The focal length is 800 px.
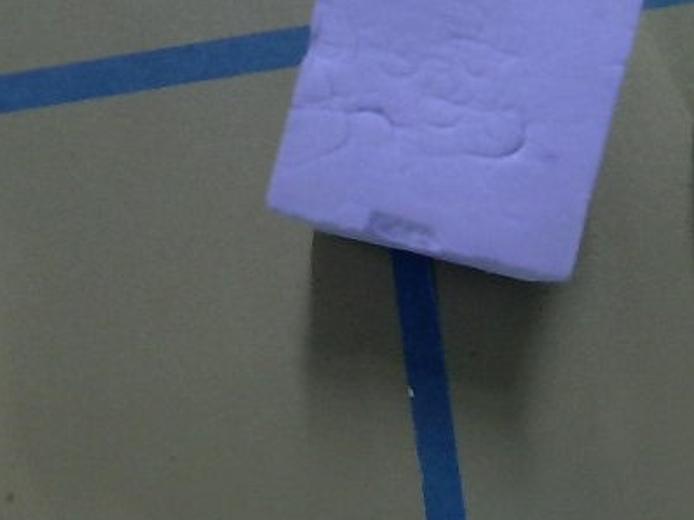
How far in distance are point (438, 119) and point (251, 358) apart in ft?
0.289

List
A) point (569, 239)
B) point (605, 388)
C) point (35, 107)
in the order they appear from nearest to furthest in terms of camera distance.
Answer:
point (569, 239), point (605, 388), point (35, 107)

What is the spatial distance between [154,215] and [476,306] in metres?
0.085

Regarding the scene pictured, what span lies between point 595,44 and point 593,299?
0.074 metres

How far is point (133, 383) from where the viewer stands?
8.19 inches

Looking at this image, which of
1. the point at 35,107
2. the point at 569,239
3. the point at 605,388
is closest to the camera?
the point at 569,239

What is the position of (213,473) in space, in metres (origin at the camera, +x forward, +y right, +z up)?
(0.205, -0.033, -0.054)

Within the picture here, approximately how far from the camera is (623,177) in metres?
0.196

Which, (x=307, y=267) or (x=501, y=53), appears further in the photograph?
(x=307, y=267)

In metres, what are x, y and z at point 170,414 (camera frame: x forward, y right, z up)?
(0.207, -0.044, -0.039)

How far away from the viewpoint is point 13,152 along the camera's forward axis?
214 mm

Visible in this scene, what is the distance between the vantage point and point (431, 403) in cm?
19.9

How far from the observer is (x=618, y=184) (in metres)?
0.196

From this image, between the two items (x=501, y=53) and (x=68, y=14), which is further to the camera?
(x=68, y=14)

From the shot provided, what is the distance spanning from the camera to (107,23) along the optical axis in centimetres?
21.3

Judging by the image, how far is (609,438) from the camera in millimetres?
193

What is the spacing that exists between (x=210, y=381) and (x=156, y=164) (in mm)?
57

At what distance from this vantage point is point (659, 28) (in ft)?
0.643

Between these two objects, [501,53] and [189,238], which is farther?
[189,238]

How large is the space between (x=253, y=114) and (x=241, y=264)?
38 mm

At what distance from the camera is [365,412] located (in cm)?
20.1

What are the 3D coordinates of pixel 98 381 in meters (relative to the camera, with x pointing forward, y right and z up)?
(0.209, -0.062, -0.031)

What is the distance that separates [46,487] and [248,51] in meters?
0.122
